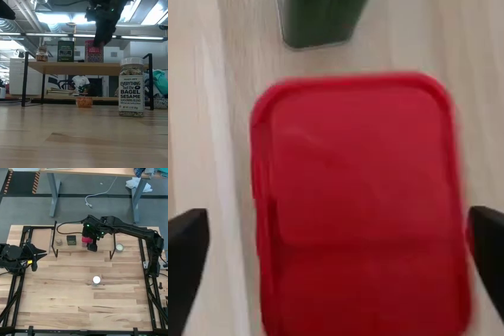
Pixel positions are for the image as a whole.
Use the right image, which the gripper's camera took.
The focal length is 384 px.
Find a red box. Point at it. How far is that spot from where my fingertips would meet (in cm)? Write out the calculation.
Where the fingertips would meet: pixel (340, 229), depth: about 10.9 cm
Red box: pixel (357, 213), depth: about 8.3 cm
Forward = object depth - fingertip depth = 8.3 - 10.9 = -2.6 cm
Right of the fingertips: about 0.1 cm
Down from the fingertips: about -0.8 cm
Total distance = sqrt(forward^2 + right^2 + down^2) = sqrt((-2.6)^2 + 0.1^2 + (-0.8)^2) = 2.7 cm
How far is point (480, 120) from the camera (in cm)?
32.6
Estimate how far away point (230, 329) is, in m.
0.298
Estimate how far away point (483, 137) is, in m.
0.325
